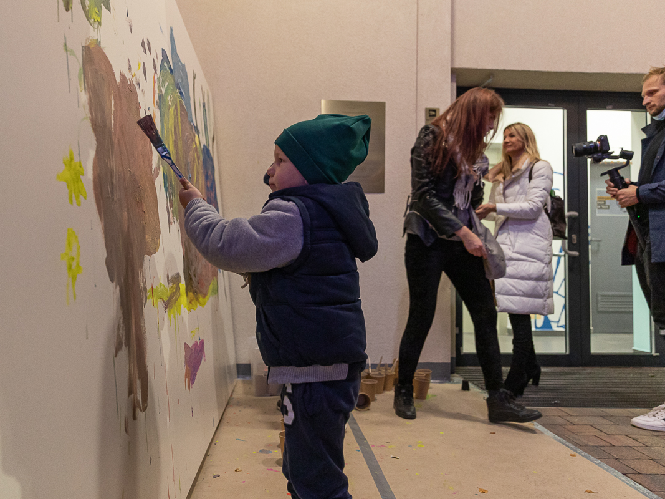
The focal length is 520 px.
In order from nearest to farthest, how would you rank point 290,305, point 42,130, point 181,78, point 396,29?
1. point 42,130
2. point 290,305
3. point 181,78
4. point 396,29

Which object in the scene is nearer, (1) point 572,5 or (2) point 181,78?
(2) point 181,78

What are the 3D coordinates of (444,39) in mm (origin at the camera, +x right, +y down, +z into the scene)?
(731, -1375, 3425)

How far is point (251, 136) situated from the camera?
132 inches

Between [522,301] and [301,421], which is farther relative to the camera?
[522,301]

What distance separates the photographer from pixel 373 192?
135 inches

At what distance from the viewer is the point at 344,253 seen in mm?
1180

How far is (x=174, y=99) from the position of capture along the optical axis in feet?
6.05

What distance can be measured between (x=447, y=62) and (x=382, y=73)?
0.44 meters

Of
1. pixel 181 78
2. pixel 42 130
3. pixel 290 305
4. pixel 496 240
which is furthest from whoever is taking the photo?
pixel 496 240

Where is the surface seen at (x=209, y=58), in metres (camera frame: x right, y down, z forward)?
(-0.79, -1.22, 3.31)

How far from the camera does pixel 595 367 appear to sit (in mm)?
3928

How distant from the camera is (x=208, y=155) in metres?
2.73

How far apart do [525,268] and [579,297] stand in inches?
54.2

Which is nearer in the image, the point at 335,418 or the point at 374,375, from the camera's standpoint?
the point at 335,418

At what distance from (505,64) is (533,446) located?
254 centimetres

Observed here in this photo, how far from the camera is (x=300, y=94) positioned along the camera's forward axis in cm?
339

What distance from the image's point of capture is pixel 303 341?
1117mm

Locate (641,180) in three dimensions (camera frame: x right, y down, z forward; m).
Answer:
(1.50, -0.33, 2.56)

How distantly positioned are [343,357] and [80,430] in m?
0.53

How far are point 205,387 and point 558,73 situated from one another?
3.17 metres

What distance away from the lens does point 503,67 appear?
3558mm

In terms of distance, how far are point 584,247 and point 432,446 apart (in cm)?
253
